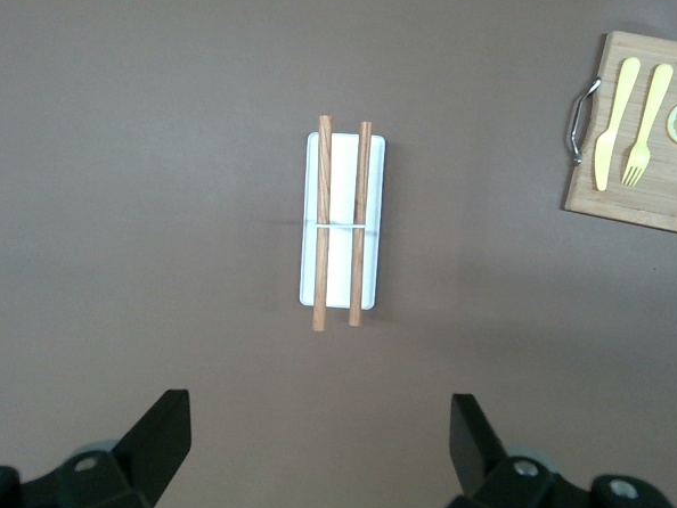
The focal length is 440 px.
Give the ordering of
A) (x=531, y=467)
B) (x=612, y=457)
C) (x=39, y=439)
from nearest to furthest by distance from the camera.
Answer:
(x=531, y=467), (x=612, y=457), (x=39, y=439)

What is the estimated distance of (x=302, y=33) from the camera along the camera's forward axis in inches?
23.63

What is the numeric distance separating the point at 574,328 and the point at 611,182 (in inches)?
8.22

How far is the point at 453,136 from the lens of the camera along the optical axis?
0.604 m

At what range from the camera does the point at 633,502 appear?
0.294 feet

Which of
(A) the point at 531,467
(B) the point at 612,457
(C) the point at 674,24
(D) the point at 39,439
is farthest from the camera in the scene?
(D) the point at 39,439

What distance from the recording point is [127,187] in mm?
635

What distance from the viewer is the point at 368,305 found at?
0.626m

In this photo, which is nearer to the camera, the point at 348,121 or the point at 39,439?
the point at 348,121

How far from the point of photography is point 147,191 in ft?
2.082

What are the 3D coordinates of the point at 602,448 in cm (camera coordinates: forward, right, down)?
(63.7, 38.9, 28.6)

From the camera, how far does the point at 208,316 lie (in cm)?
64.9

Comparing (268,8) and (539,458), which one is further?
(539,458)

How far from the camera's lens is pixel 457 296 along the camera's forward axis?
0.626m

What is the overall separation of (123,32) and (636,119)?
0.707m

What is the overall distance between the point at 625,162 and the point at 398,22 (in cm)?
35.9

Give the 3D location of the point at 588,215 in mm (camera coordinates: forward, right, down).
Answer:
(603, 349, -53)

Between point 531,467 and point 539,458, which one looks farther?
point 539,458

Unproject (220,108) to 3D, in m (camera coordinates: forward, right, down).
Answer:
(0.617, -0.164, -0.203)

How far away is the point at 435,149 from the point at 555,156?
6.49 inches

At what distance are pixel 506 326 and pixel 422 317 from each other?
0.399 feet

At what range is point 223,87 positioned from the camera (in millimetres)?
613

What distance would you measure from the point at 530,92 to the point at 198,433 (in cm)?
68.5
